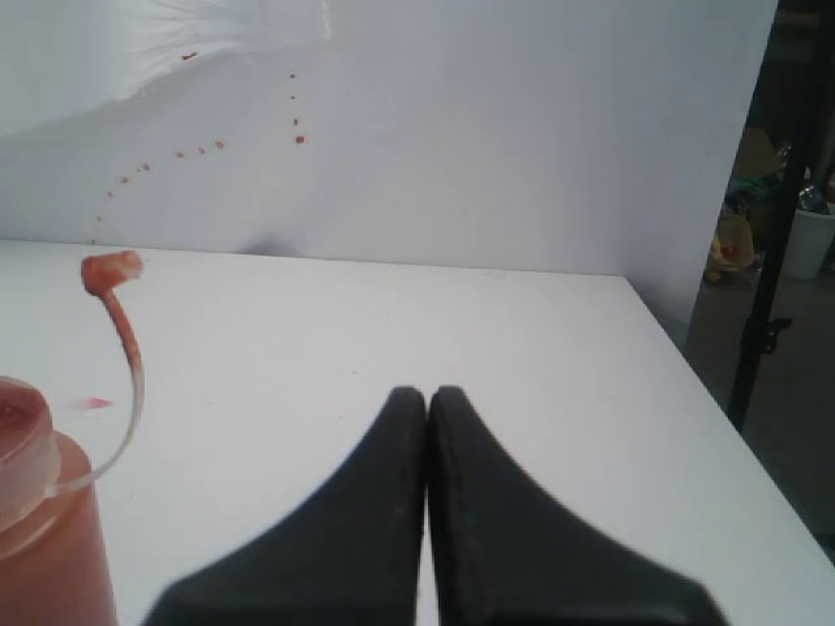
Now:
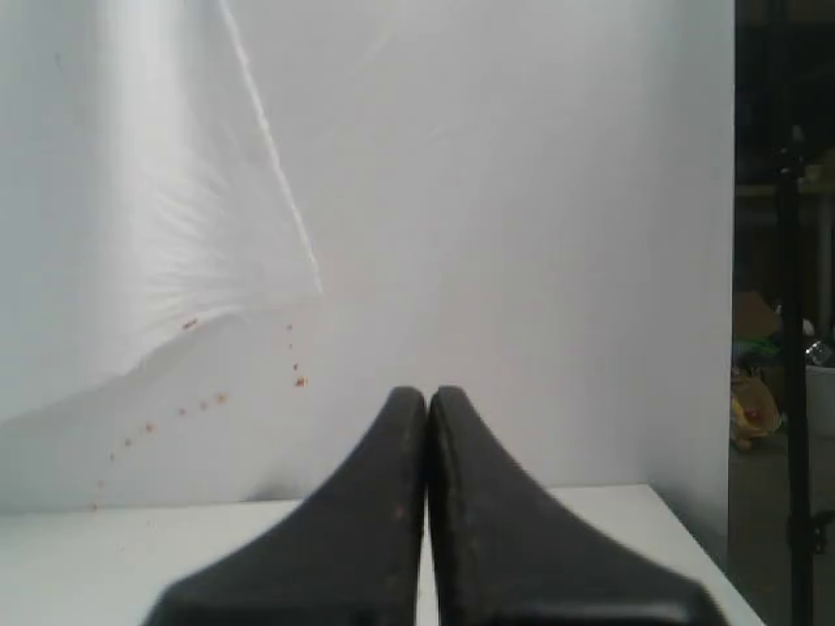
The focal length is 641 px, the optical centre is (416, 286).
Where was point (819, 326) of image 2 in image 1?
[816, 173]
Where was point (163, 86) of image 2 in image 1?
out of view
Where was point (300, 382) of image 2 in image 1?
[300, 139]
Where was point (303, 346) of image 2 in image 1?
[306, 99]
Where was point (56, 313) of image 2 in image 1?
[48, 25]
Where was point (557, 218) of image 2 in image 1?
out of view
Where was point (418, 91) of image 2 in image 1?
out of view
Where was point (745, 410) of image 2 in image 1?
[722, 245]
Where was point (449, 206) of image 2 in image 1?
out of view
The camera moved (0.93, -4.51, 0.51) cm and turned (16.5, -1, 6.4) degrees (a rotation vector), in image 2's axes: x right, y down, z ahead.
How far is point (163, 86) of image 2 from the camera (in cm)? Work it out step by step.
In image 1: out of view, so can't triangulate
Estimated depth ≈ 56.9 cm
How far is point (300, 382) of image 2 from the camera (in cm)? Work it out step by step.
In image 1: (300, 139)
Lens distortion: small
Corrected for the turn = (300, 139) rotated by (-16.5, 1, -6.4) degrees = (309, 339)
Shift in y = 339 - 382 = -43 px
Pixels from centre = 339 - 286 = 53 px
Depth = (focal length · move down - pixels from centre · move ahead) / shift = (641 · (-4.51) - 53 · 0.51) / (-43) = (-2890.91 - 27.03) / (-43) = -2917.94 / (-43) = 67.9 cm
